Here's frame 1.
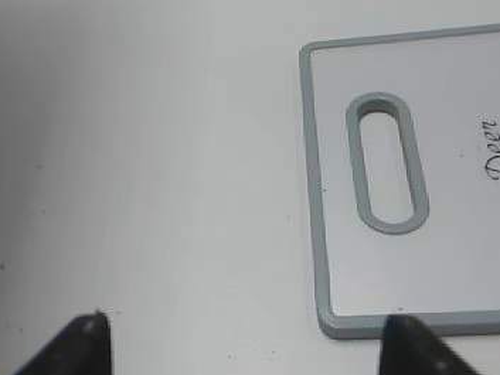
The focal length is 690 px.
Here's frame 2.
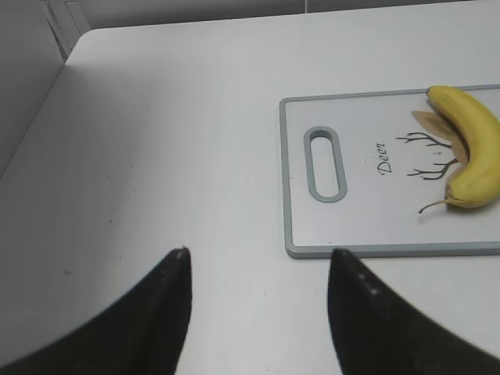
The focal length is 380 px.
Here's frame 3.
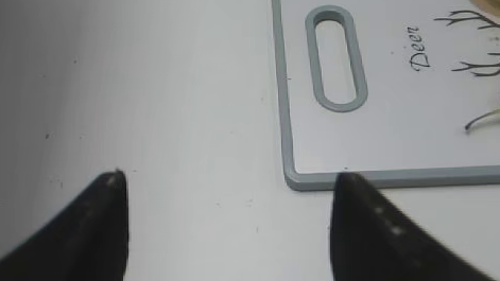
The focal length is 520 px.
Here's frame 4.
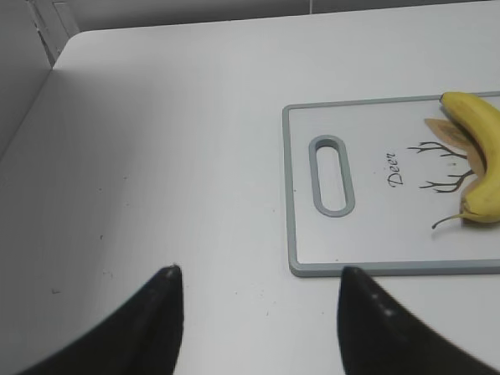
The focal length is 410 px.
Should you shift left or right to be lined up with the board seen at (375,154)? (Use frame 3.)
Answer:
Right.
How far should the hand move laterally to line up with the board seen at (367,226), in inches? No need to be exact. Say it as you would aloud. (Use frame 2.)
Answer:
Four inches right.
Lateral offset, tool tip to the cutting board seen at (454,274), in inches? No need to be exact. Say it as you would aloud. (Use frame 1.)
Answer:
Four inches right.
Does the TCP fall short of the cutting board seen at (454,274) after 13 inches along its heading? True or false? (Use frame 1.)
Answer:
False.
